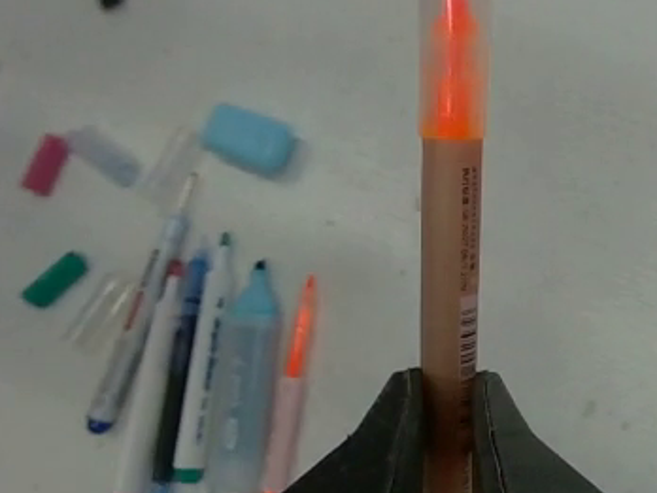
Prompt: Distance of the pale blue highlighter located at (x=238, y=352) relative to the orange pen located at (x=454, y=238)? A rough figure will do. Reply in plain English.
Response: From the orange pen located at (x=454, y=238) to the pale blue highlighter located at (x=238, y=352) it is 21 centimetres.

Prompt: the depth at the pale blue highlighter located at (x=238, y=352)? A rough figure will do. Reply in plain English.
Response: The z-distance from the camera to the pale blue highlighter located at (x=238, y=352) is 33 centimetres.

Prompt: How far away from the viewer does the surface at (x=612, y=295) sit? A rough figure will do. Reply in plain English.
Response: The surface at (x=612, y=295) appears at a camera distance of 29 centimetres.

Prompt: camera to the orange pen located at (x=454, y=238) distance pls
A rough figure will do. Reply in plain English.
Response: The orange pen located at (x=454, y=238) sits 13 centimetres from the camera.

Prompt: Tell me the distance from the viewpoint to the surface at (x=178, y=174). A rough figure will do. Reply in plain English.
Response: Looking through the camera, the surface at (x=178, y=174) is about 37 centimetres away.

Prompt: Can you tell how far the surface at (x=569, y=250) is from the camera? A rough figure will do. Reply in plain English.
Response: From the look of it, the surface at (x=569, y=250) is 30 centimetres from the camera.

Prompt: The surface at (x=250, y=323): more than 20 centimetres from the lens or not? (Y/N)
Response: Y

